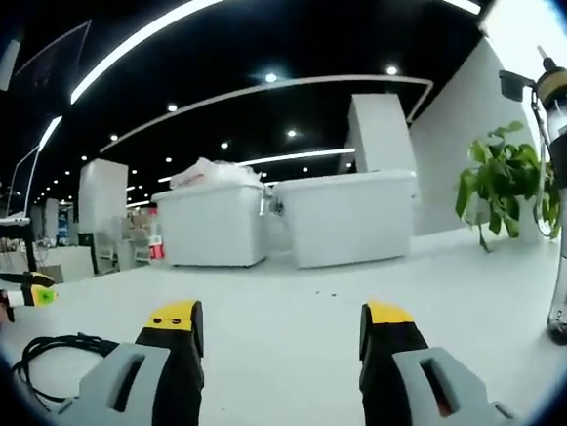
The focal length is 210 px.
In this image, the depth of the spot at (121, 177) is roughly 12 feet.
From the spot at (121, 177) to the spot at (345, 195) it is 17 feet.
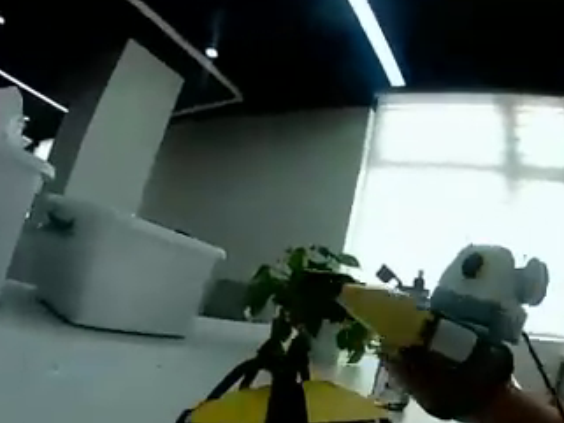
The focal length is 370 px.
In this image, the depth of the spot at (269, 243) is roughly 11 feet.
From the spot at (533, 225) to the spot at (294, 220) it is 7 feet.
